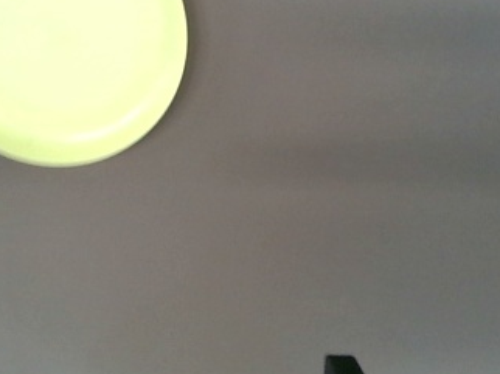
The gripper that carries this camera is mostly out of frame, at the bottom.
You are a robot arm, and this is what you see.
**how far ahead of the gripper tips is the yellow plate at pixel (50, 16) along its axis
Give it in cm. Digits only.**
26.3

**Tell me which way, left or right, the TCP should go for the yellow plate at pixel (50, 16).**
left

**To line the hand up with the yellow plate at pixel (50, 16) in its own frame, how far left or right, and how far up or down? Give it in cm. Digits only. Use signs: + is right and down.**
[-8.4, -12.3]

